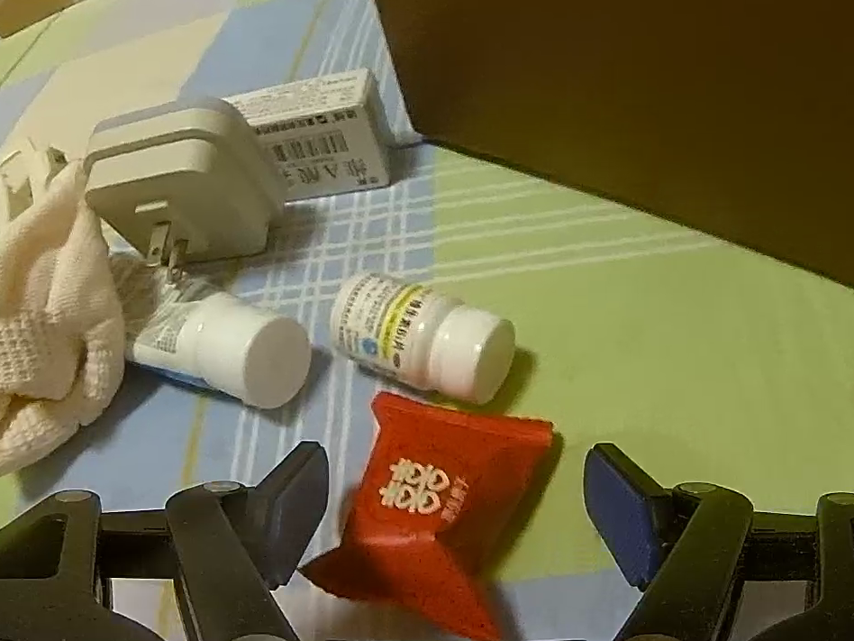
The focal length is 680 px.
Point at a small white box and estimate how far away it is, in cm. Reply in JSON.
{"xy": [323, 129], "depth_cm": 23.6}
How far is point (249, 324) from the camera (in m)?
0.18
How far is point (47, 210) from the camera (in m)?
0.20
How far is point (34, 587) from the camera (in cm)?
5.9
